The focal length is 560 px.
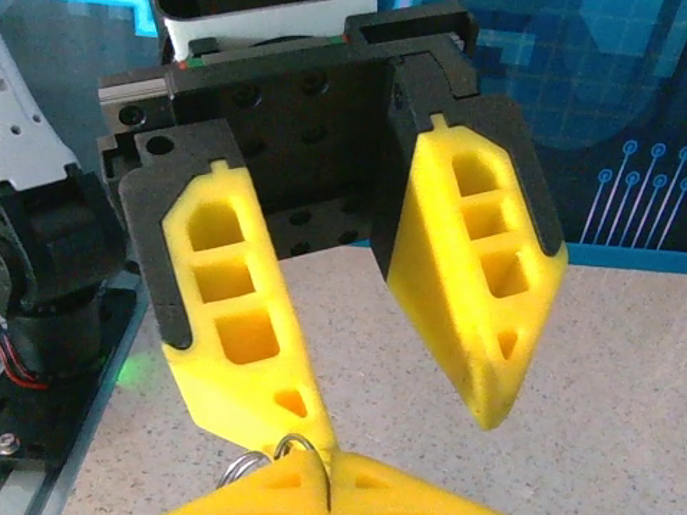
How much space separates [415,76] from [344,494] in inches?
3.74

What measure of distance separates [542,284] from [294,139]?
69 millimetres

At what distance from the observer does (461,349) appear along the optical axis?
0.407 ft

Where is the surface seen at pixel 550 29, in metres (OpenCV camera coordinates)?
(0.228, -0.252, 0.632)

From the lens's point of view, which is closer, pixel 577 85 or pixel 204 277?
pixel 204 277

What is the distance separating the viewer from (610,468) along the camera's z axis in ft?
1.347

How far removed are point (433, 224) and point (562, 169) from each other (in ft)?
2.118

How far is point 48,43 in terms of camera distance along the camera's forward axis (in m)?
0.612

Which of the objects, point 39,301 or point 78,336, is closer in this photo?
point 39,301

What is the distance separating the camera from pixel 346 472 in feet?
0.266

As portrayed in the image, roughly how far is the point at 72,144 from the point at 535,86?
55.3cm

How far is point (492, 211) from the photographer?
0.410 ft

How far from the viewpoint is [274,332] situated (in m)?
0.106

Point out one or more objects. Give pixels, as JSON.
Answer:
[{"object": "keyring", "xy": [244, 466]}]

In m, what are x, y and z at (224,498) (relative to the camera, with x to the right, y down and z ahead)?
(-0.016, 0.032, 0.073)

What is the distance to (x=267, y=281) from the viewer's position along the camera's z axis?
0.354 feet

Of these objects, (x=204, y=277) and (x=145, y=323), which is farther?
(x=145, y=323)

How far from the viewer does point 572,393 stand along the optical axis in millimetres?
478
